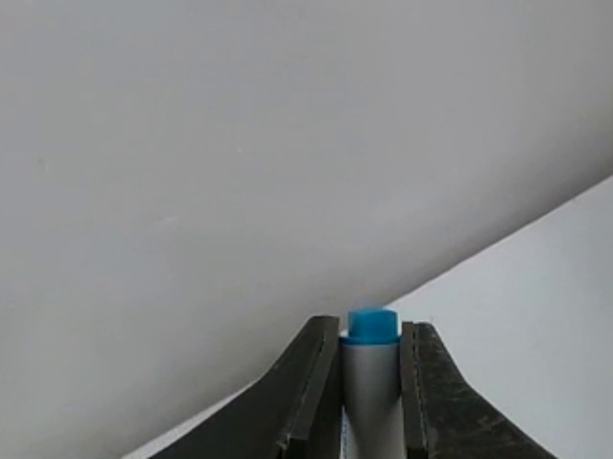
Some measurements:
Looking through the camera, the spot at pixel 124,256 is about 28.5 centimeters away.
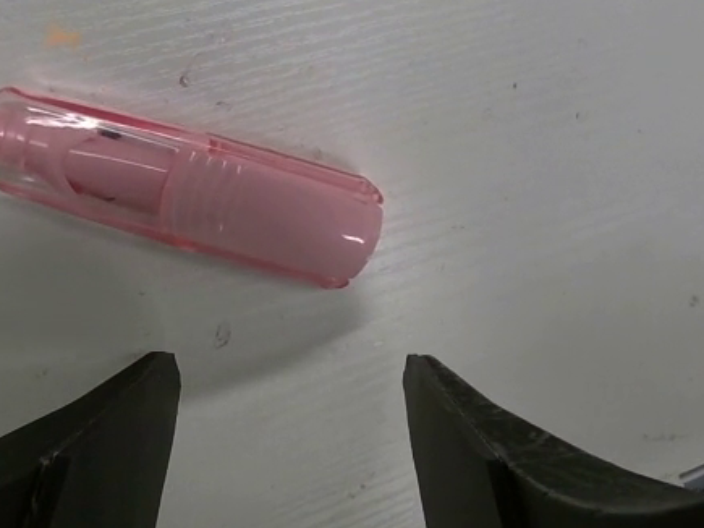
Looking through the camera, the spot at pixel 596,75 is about 16.5 centimeters away.
